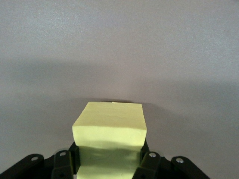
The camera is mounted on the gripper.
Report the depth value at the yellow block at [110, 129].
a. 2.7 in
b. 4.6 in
b
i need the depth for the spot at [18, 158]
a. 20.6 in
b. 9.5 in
b
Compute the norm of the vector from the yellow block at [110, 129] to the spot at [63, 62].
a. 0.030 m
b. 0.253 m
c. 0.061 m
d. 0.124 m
d
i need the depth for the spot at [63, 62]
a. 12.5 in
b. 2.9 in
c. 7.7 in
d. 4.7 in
c
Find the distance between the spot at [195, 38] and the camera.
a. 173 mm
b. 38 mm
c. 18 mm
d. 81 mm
a
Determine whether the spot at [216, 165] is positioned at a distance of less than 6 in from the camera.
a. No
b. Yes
a
